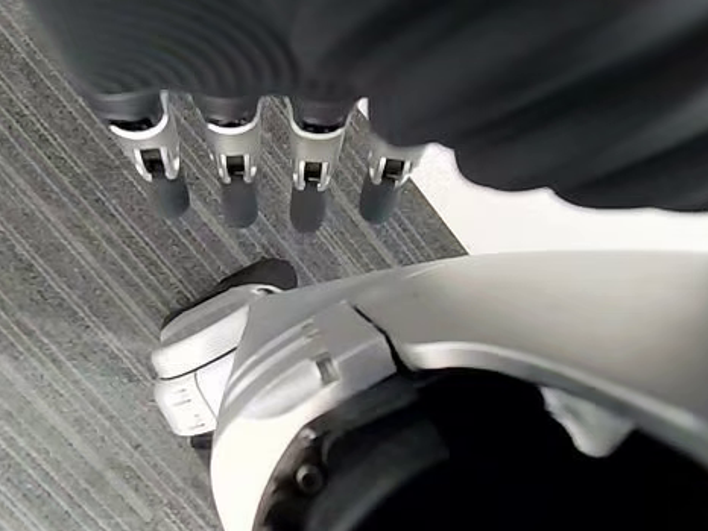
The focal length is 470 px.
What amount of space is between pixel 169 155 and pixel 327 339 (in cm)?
7.8

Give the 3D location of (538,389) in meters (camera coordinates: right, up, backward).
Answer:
(0.035, -0.024, -0.093)

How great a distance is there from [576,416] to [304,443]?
0.053 meters

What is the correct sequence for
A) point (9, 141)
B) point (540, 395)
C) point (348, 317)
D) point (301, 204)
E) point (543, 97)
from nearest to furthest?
1. point (543, 97)
2. point (540, 395)
3. point (348, 317)
4. point (301, 204)
5. point (9, 141)

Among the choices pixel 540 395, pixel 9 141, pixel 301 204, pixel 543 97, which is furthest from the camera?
pixel 9 141

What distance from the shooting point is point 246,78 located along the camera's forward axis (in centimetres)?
8.8

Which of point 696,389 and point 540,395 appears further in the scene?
point 540,395

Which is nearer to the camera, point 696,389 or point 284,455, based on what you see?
point 696,389

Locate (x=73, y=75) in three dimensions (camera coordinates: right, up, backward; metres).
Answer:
(-0.056, 0.038, -0.093)

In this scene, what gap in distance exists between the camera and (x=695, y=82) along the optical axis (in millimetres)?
66

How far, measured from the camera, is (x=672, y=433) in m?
0.072

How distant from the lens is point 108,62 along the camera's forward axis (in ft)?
0.282

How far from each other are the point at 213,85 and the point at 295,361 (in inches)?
2.52

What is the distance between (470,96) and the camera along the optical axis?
0.074 metres

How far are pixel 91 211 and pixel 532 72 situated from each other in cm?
60.1

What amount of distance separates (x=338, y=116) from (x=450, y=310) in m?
0.060

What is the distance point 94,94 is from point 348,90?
0.193 ft

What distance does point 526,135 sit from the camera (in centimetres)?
7.6

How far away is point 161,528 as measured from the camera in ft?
1.918

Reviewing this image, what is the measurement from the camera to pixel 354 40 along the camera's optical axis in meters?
0.071

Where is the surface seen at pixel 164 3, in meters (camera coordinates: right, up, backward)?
(-0.029, 0.040, -0.072)

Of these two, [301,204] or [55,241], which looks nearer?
[301,204]

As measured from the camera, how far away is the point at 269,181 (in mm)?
621
